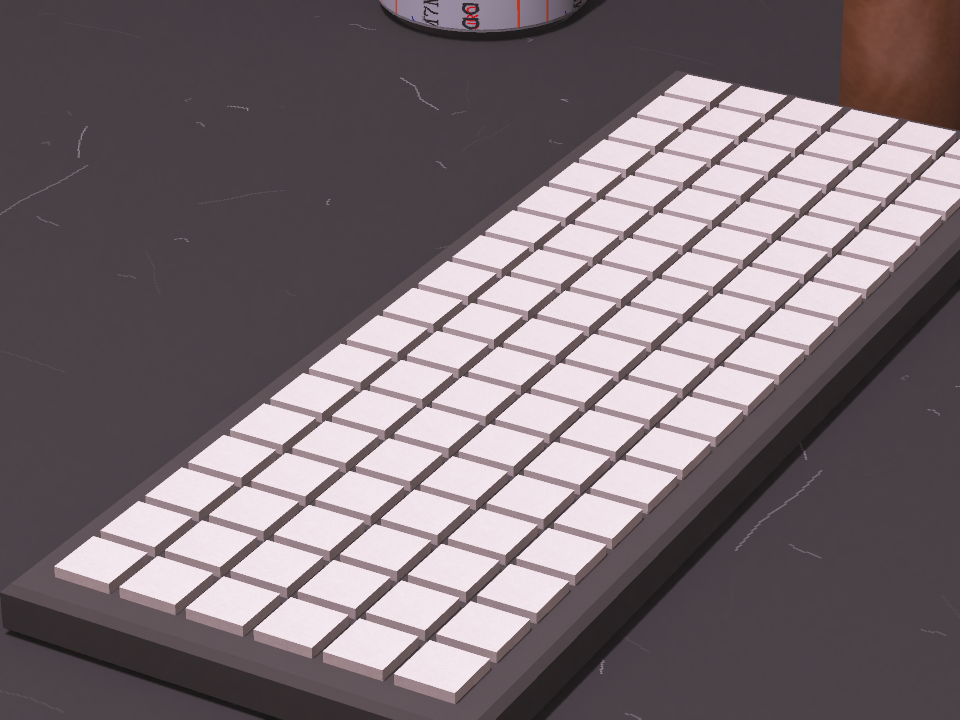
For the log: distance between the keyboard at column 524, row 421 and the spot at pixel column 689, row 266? 101 millimeters.
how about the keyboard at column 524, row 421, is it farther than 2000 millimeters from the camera No.
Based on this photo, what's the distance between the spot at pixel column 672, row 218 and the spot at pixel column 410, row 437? 147 millimeters.
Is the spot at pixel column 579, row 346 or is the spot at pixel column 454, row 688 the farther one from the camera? The spot at pixel column 579, row 346.
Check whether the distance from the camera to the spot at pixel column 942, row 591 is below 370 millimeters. No.
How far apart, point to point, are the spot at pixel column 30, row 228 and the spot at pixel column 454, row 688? 303 millimeters.
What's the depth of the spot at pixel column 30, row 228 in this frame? 986 millimeters.
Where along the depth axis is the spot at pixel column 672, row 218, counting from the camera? 949 millimeters.
